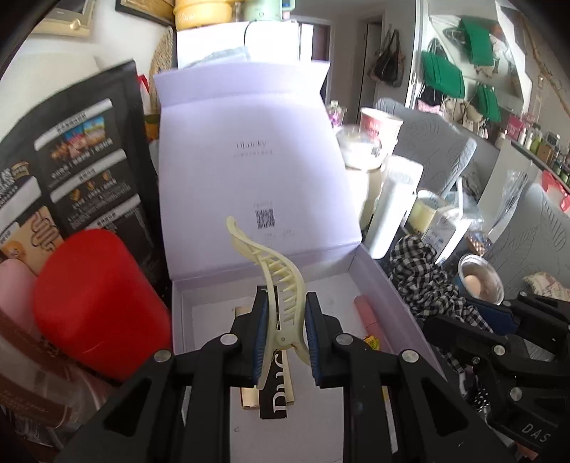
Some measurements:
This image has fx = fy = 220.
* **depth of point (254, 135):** 23.7 cm.
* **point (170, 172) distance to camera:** 21.3 cm.
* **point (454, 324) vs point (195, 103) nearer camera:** Point (454, 324).
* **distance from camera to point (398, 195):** 24.1 cm.
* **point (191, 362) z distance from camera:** 7.0 cm.
